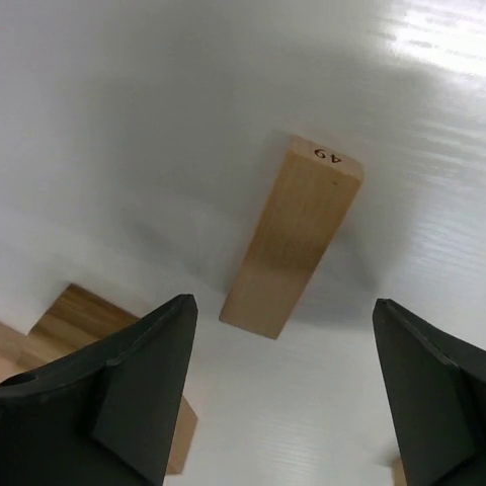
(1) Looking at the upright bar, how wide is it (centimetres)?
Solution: 2.5 cm
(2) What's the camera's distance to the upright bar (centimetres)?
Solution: 13.2 cm
